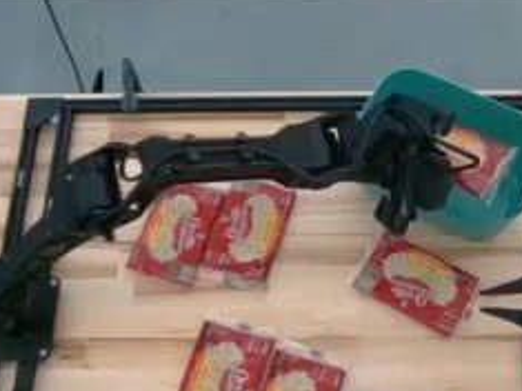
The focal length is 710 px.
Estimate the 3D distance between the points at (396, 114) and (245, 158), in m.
0.181
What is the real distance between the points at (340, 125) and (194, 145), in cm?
18.0
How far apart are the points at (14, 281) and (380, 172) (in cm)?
47.4
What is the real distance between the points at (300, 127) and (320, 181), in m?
0.067
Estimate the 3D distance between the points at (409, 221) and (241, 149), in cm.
27.6
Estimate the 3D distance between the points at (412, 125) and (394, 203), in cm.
16.9
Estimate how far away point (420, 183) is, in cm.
88.7
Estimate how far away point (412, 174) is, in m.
0.893
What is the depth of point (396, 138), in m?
0.819
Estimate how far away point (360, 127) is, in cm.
83.0
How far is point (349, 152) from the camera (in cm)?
83.1
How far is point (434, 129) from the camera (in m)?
0.903
